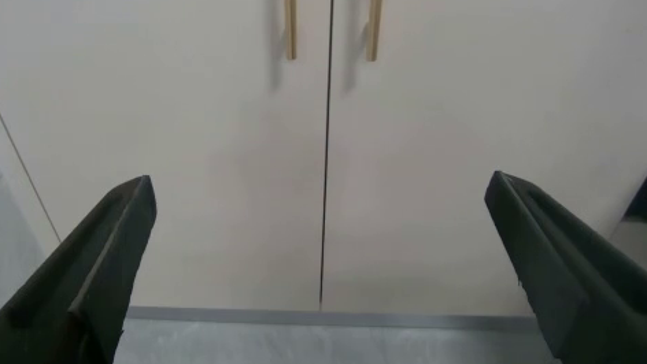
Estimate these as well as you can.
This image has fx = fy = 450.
The spot at pixel (444, 247) from the spot at pixel (181, 236), distance? Answer in centimeters. Number only.
38.6
The spot at pixel (276, 6) from the spot at pixel (52, 144), distance? Answer in centimeters. Number only.
33.2
The spot at pixel (370, 270) from the spot at pixel (550, 58), distance? Answer in centimeters. Number only.
37.4
between the spot at pixel (370, 270) and the spot at pixel (276, 6) which is further from camera
spot at pixel (370, 270)
So how far away from us is the spot at pixel (181, 236) in this picture? Answer in centimeters. Number only.
64.8
